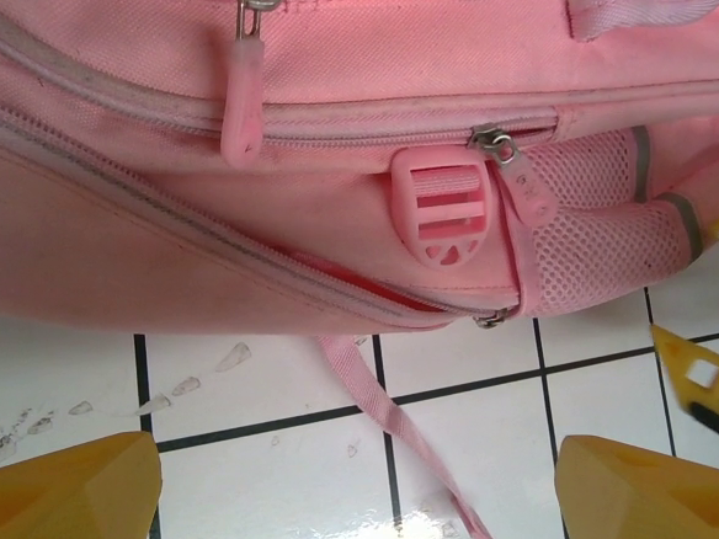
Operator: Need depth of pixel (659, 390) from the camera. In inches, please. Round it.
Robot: I'd estimate 12 inches.
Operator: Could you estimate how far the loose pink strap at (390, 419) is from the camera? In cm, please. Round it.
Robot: It's roughly 22 centimetres from the lens.
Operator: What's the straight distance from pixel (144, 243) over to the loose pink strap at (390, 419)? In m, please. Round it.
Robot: approx 0.14 metres
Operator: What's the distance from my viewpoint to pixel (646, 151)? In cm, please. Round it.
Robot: Its depth is about 21 centimetres.
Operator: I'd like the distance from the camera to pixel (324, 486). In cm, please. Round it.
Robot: That's 20 centimetres.
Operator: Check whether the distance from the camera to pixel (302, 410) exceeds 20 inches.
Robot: No
